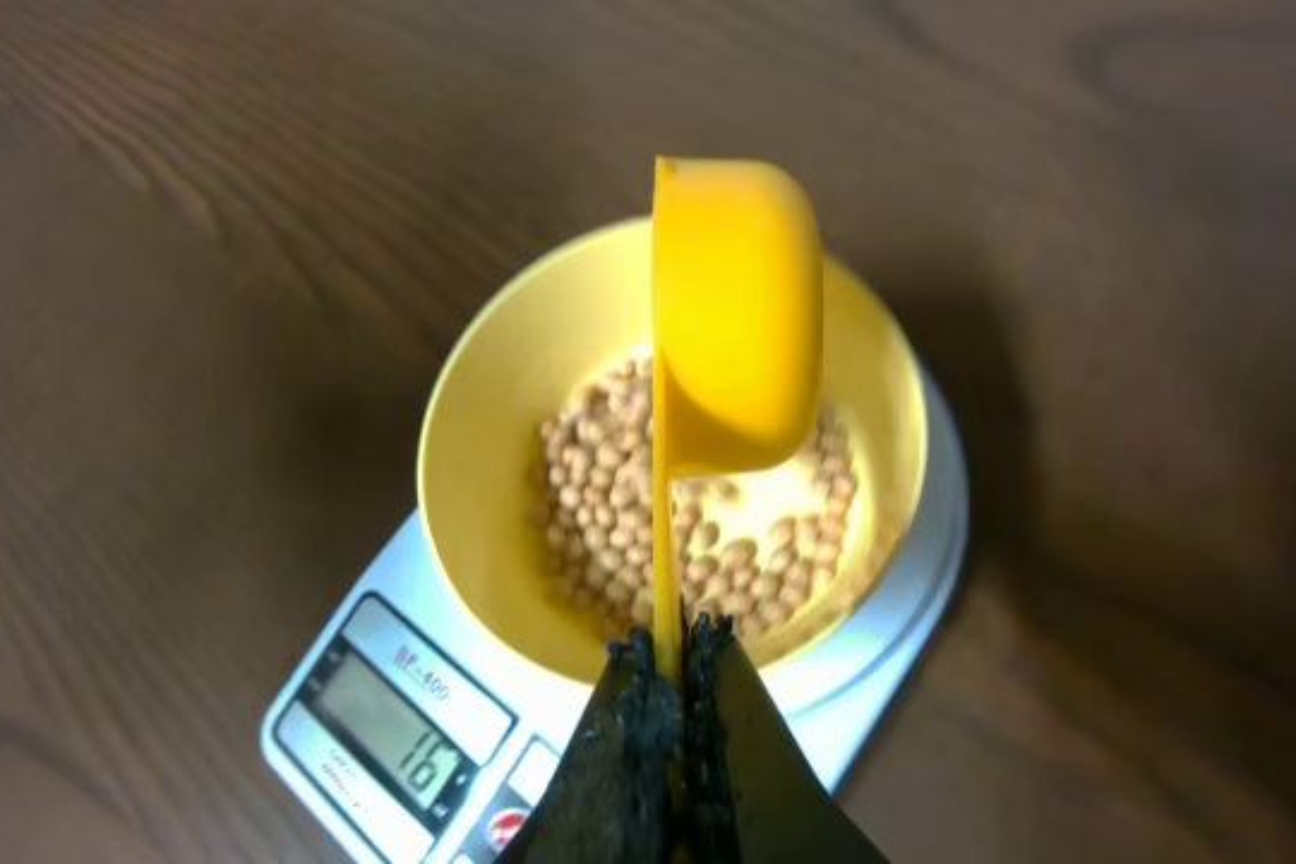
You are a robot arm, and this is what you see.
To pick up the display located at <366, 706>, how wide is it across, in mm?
19 millimetres
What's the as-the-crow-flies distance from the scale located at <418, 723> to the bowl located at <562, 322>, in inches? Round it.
5 inches
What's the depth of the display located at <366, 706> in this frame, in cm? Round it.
24 centimetres
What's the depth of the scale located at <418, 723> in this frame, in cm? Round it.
23 centimetres
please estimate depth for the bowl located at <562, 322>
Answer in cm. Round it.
21 centimetres
